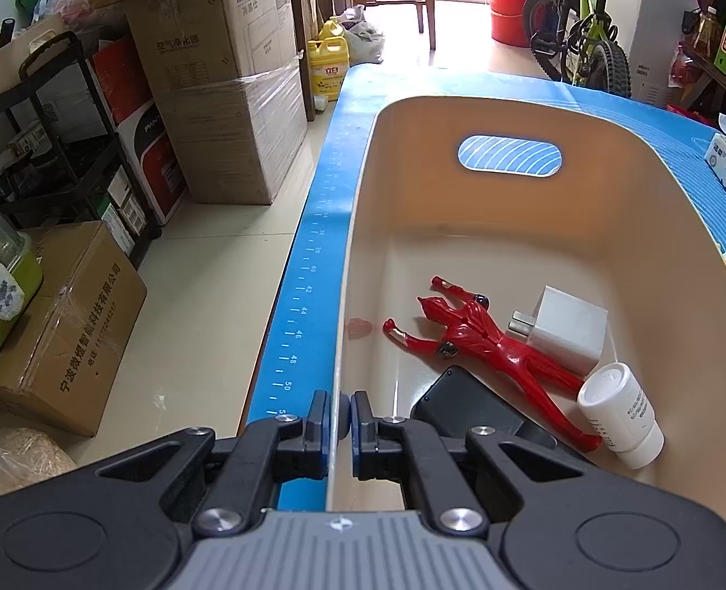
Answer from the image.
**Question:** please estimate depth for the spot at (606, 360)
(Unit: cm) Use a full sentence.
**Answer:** The camera sees the spot at (606, 360) at a depth of 25.2 cm.

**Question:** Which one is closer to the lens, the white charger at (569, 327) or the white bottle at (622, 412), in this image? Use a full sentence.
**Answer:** Comparing the white charger at (569, 327) and the white bottle at (622, 412), the smaller distance from the camera belongs to the white bottle.

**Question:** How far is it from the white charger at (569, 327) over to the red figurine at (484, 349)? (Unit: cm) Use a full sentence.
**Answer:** distance from the white charger at (569, 327) to the red figurine at (484, 349) is roughly 6.0 cm

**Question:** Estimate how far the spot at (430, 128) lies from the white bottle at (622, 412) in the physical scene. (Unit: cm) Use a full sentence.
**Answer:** The spot at (430, 128) lies at a distance from the white bottle at (622, 412) of about 21.9 cm.

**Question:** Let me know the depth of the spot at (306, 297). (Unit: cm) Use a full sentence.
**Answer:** The scene depth at the spot at (306, 297) is 29.8 cm.

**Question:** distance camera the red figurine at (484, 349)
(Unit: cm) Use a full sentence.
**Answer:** Relative to the camera, the red figurine at (484, 349) sits at a depth of 24.5 cm.

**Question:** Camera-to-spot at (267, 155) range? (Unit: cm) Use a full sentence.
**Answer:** The spot at (267, 155) lies at roughly 96.8 cm from the camera.

